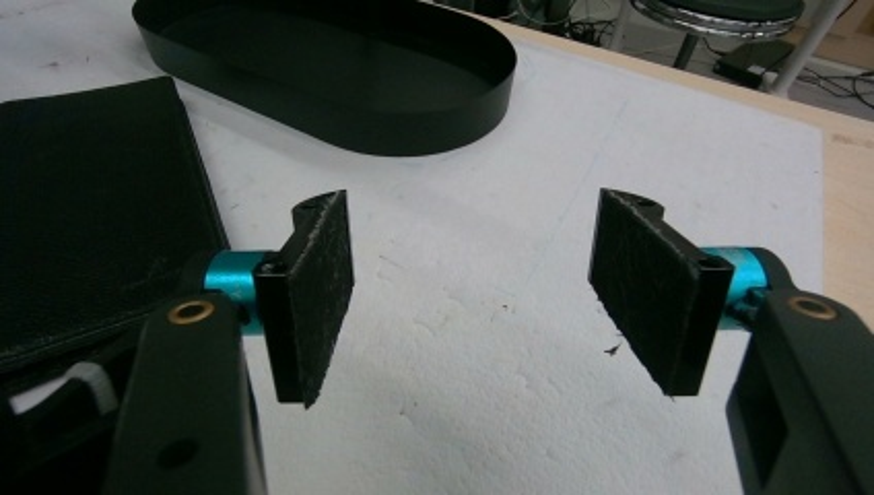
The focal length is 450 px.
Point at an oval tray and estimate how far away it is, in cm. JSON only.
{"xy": [380, 75], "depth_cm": 32.9}
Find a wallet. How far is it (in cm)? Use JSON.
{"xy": [110, 213], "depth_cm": 19.6}
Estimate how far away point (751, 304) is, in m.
0.080
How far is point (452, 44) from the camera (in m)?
0.352
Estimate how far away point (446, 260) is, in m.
0.211
